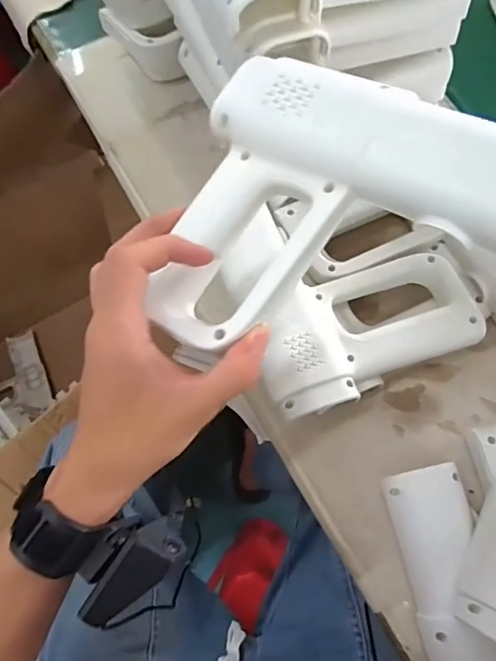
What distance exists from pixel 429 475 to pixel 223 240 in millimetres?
245

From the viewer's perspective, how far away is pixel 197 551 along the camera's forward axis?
1086mm

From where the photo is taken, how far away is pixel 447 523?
0.361m

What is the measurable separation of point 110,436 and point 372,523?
24.1 cm

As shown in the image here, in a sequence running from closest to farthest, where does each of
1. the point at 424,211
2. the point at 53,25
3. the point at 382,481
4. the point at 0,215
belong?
1. the point at 424,211
2. the point at 382,481
3. the point at 53,25
4. the point at 0,215

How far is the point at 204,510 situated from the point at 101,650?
62.7 cm

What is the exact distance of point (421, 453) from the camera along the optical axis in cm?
40.6

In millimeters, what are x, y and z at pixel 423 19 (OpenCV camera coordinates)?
(133, -232, 374)

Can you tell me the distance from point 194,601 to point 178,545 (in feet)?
1.044

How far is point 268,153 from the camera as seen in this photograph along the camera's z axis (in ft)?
0.956

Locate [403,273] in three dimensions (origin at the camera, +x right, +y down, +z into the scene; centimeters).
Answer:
(13.4, -4.7, 41.5)

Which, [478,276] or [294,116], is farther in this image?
[478,276]

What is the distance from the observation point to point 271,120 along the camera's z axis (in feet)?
0.938

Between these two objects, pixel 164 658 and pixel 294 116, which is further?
pixel 164 658

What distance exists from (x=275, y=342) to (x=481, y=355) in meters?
0.193

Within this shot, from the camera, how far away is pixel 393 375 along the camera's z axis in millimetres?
429

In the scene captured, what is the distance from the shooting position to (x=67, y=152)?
39.89 inches

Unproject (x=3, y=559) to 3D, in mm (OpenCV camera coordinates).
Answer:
(-133, 127, 275)

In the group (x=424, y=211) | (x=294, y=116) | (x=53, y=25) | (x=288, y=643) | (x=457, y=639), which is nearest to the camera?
(x=424, y=211)

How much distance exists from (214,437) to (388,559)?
0.748 meters

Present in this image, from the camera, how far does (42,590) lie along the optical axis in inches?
10.84

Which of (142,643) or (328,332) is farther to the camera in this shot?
(142,643)

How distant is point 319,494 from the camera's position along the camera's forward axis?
402 mm
